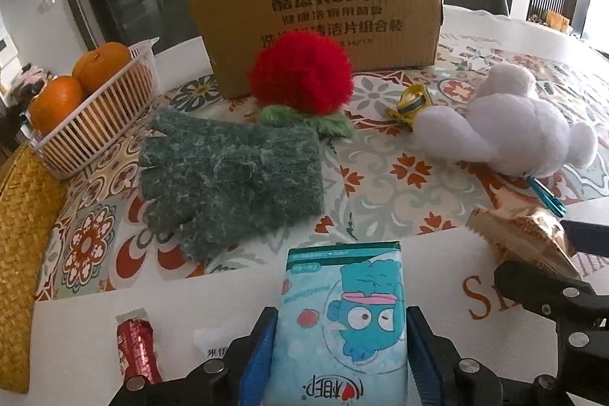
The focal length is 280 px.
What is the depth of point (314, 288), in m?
0.110
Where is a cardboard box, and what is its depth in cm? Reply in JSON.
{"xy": [393, 4], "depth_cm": 18.5}
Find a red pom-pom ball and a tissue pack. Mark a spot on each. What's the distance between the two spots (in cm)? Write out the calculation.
Red pom-pom ball: pixel (304, 72), depth ≈ 15.7 cm
Tissue pack: pixel (340, 350), depth ≈ 9.5 cm
Offset across the image ≈ 15.0 cm
Depth offset = 15.7 − 9.5 = 6.2 cm
Total distance = √(offset across the image² + depth offset²) = √(15.0² + 6.2²) = 16.2 cm
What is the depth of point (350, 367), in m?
0.091
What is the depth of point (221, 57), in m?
0.197
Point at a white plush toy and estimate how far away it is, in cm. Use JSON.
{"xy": [509, 130], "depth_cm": 14.0}
